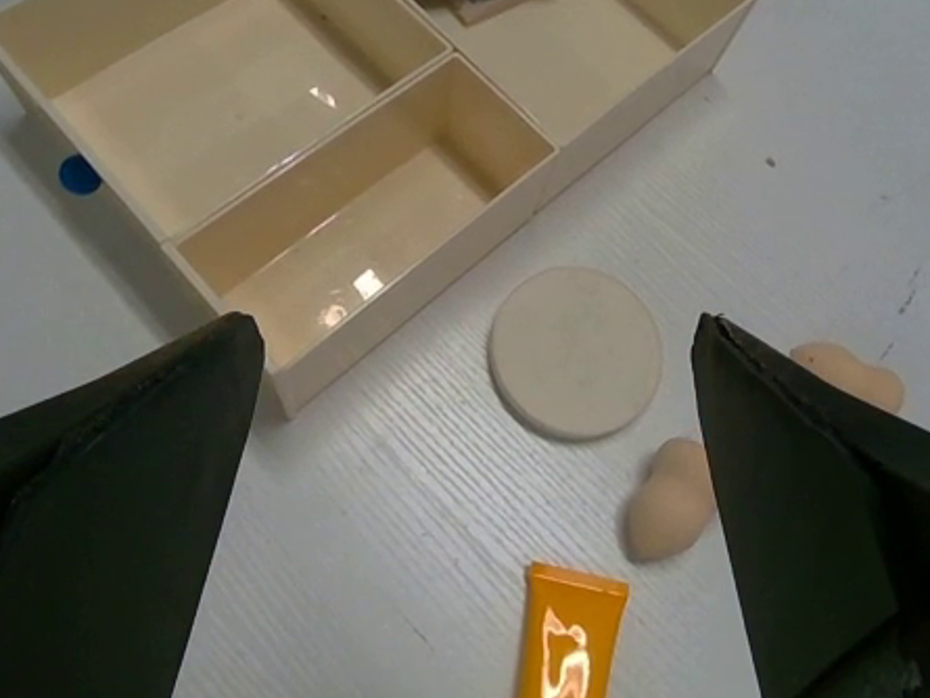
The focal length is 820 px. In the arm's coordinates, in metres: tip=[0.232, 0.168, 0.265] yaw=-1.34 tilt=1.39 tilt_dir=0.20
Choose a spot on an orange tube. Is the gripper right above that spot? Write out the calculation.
Orange tube: at (573, 623)
Where the gripper would land: (408, 544)
Gap right in the image ≈ 0.074 m
Gap up in the image ≈ -0.032 m
Image right, in the arm's axes = (cos(yaw), sin(yaw)) = (cos(-1.34), sin(-1.34)) = (0.229, -0.973)
Image up, in the arm's axes = (-sin(yaw), cos(yaw)) = (0.973, 0.229)
Move = gap right * image right + gap up * image up = 0.074 * (0.229, -0.973) + (-0.032) * (0.973, 0.229) = (-0.014, -0.079) m
New position = tip + move = (0.232, 0.168) + (-0.014, -0.079) = (0.218, 0.089) m
Length of the move = sqrt((-0.014)^2 + (-0.079)^2) = 0.080 m
Lined up (within 0.02 m)? 0.080 >= 0.02, so no
